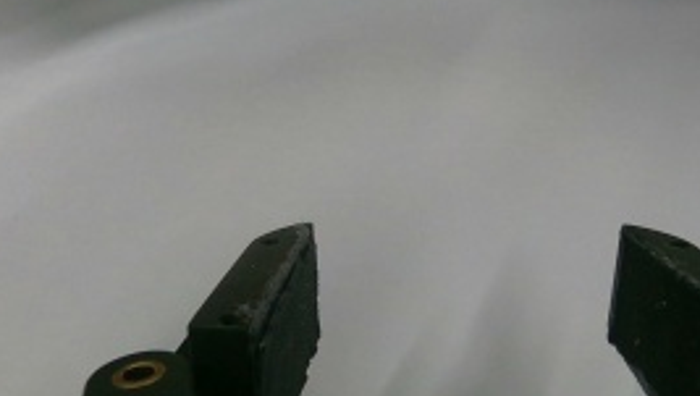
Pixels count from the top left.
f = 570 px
Question: Camera distance of the surface at 384,336?
A. 5.6 in
B. 9.9 in
Answer: A

Question: Say the depth of the surface at 530,30.
A. 9.1 in
B. 16.4 in
C. 5.1 in
D. 29.6 in
Answer: A

Question: Of the surface at 473,234 and the surface at 386,59, which one is farther from the camera?
A. the surface at 473,234
B. the surface at 386,59
Answer: B

Question: Estimate the distance between the camera and the surface at 100,3.
A. 5.6 in
B. 9.2 in
Answer: B

Question: quick q: the surface at 30,242 under 3 in from the cam?
A. Yes
B. No
Answer: B

Question: Estimate how far from the lens the surface at 166,218 is.
A. 29.2 in
B. 6.5 in
C. 13.8 in
D. 3.1 in
Answer: B

Question: Please compute the straight-line distance between the surface at 384,336 and the surface at 30,242.
A. 2.0 in
B. 3.8 in
Answer: B

